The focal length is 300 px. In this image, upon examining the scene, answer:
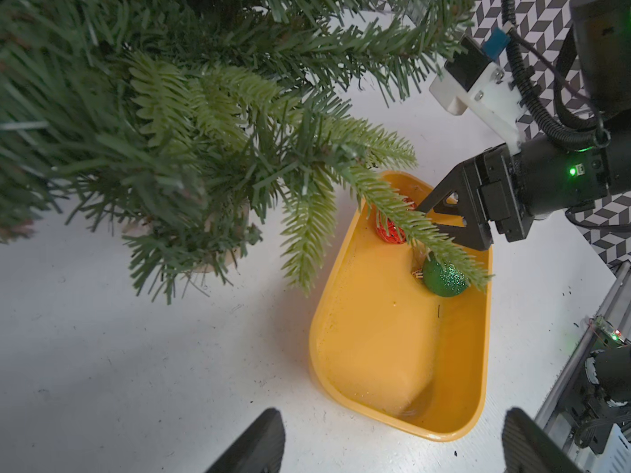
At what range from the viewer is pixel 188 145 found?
0.350 feet

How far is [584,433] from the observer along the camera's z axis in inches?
12.12

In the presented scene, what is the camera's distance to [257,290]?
0.307 m

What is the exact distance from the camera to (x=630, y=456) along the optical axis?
31.6 centimetres

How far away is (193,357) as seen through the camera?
10.59 inches

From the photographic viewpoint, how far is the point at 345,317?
316mm

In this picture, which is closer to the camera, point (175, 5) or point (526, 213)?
point (175, 5)

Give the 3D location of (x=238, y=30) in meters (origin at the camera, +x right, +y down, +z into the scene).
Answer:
(-0.027, -0.072, 0.119)

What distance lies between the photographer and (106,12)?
97 mm

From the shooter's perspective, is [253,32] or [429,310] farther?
[429,310]

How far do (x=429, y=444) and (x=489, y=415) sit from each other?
0.086 m

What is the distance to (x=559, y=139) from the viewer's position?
0.182 m

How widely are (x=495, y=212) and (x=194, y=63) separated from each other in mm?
201

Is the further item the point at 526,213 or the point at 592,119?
the point at 526,213

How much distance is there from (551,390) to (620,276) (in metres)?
0.345

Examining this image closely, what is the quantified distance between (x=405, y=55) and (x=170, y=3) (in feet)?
0.288

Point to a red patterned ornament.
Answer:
(391, 231)

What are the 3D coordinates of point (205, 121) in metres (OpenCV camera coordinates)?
(-0.037, -0.038, 0.115)
